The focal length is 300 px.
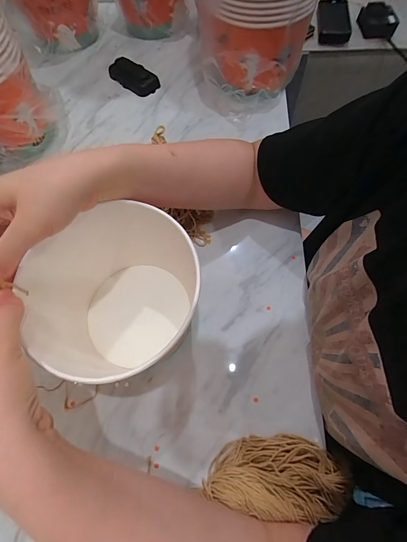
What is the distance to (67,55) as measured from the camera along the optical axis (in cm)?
59.0

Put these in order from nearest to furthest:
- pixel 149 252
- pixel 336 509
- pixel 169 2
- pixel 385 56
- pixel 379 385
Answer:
pixel 379 385 < pixel 336 509 < pixel 149 252 < pixel 169 2 < pixel 385 56

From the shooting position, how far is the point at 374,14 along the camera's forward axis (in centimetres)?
67.1

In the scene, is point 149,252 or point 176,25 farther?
point 176,25

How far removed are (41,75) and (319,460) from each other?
0.79 meters

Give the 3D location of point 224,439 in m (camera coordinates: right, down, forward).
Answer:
(0.023, 0.179, 0.330)

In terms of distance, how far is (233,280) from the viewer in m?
0.40

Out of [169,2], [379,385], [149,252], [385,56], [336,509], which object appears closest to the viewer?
[379,385]

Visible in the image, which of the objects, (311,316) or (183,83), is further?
(183,83)

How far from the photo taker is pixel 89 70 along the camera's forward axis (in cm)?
57.6

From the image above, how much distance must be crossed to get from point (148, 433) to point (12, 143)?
1.521 ft

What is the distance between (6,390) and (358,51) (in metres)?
0.94

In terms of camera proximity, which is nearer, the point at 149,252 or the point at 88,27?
the point at 149,252

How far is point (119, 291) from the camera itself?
15.17 inches

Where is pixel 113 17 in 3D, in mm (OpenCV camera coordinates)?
(-202, -573, 627)

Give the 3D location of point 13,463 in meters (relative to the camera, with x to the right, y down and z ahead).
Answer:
(-0.104, 0.105, 0.167)

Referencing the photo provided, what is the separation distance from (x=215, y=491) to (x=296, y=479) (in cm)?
7.8

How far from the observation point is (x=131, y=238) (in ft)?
1.27

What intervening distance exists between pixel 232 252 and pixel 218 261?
0.03 metres

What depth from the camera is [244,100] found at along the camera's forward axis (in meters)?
0.49

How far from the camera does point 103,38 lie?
604mm

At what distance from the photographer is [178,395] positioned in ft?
1.14

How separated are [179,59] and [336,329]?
23.23 inches
